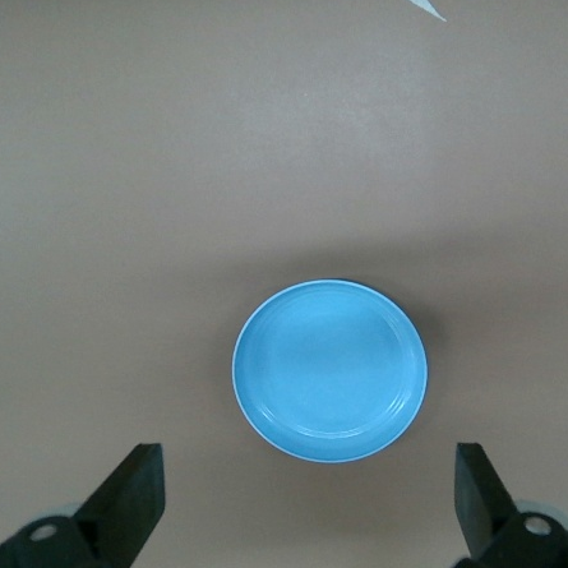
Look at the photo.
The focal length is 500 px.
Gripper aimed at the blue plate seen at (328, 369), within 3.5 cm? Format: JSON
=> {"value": false}
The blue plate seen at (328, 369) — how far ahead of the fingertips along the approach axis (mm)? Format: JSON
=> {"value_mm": 347}
